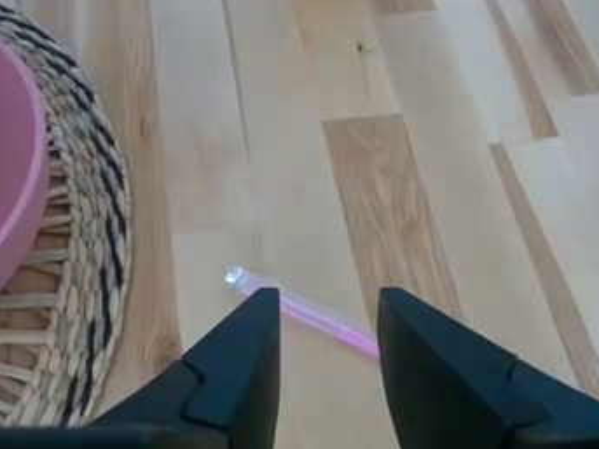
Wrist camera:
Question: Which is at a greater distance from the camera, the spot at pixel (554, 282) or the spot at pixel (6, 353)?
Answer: spot at pixel (554, 282)

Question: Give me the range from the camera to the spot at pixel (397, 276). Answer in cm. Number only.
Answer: 27.5

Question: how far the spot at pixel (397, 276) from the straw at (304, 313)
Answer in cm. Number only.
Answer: 4.9

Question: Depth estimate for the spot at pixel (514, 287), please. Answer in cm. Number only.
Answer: 27.8

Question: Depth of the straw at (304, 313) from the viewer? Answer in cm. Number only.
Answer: 26.2

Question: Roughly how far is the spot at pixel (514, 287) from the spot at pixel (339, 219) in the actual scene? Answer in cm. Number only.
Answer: 9.1

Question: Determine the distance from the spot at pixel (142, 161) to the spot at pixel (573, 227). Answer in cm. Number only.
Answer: 22.5

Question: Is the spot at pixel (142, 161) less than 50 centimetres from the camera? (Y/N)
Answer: Y

